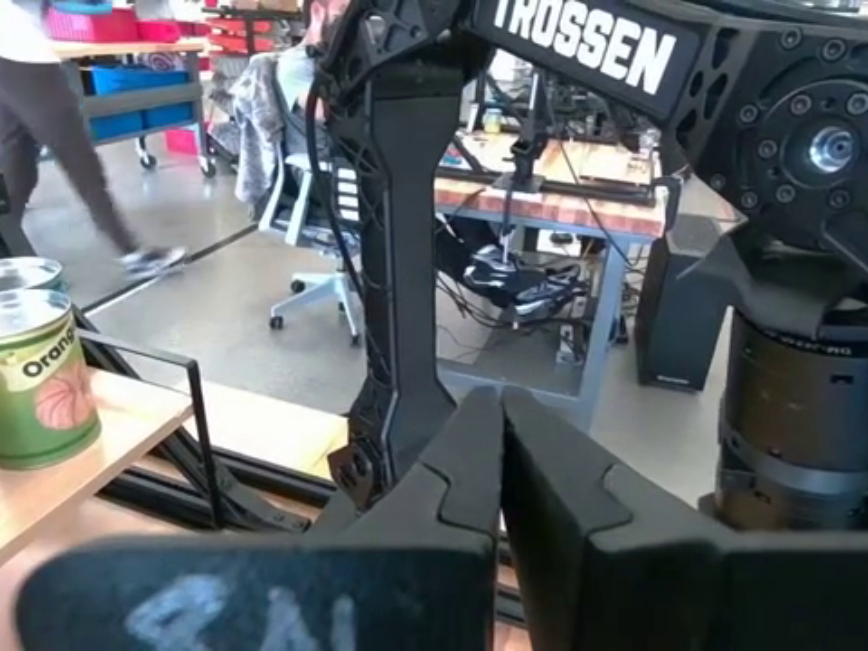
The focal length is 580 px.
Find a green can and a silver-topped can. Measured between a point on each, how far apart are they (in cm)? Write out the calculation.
Green can: pixel (17, 351), depth ≈ 35.4 cm
Silver-topped can: pixel (8, 273), depth ≈ 41.8 cm
Gap in the image plane ≈ 7.6 cm
Depth gap = 41.8 − 35.4 = 6.4 cm
Total distance = √(gap in the image plane² + depth gap²) = √(7.6² + 6.4²) = 9.9 cm
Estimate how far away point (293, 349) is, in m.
2.471
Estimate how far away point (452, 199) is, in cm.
171.4
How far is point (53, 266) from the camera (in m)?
0.439
